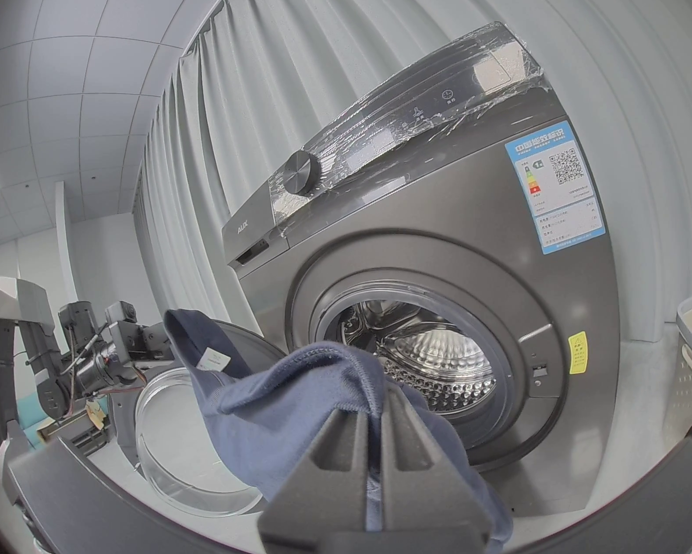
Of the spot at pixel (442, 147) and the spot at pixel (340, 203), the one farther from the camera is the spot at pixel (340, 203).
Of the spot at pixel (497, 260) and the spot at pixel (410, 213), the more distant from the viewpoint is the spot at pixel (410, 213).
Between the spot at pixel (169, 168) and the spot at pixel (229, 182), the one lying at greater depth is the spot at pixel (169, 168).
